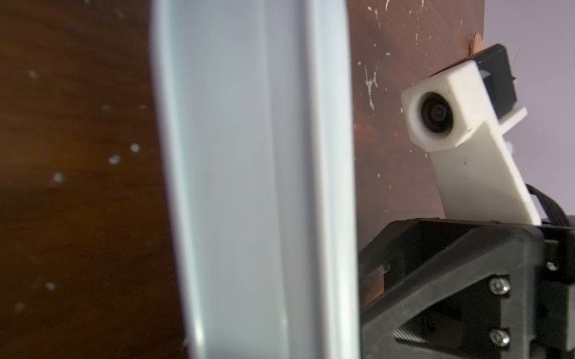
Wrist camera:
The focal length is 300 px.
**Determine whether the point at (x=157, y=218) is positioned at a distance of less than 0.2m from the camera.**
Yes.

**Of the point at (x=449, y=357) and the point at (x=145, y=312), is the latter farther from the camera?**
No.

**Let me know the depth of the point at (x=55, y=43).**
0.077m.

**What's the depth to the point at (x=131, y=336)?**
0.086m.

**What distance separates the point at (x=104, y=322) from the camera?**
0.081m.

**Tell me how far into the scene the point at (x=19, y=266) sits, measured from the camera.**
0.070m.

